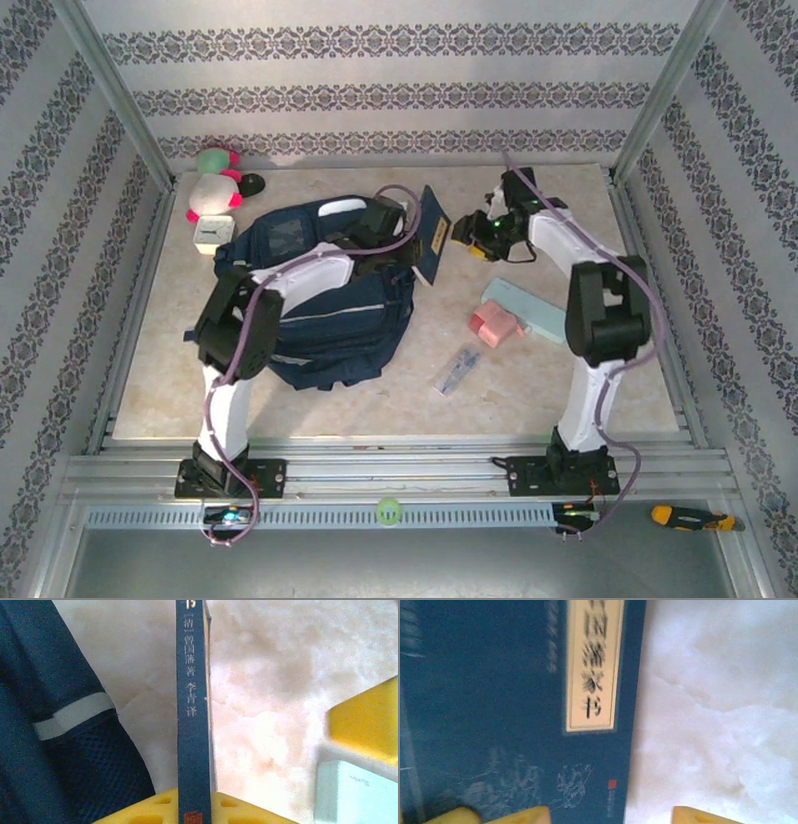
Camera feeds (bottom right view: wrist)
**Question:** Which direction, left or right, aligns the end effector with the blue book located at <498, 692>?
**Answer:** The blue book located at <498, 692>? left.

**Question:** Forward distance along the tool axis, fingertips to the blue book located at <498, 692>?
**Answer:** Around 5.9 cm to go.

